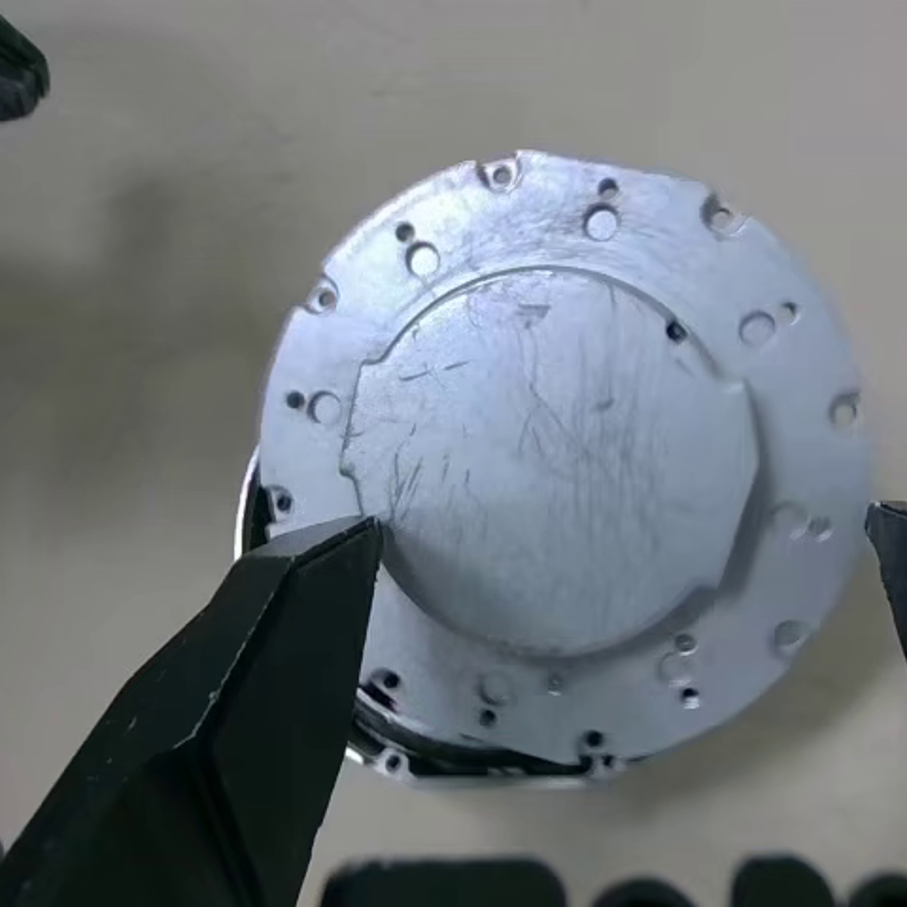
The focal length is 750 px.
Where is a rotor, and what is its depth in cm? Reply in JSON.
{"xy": [558, 463], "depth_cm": 9.7}
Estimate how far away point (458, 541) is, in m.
0.100
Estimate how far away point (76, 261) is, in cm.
17.1
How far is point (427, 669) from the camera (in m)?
0.106
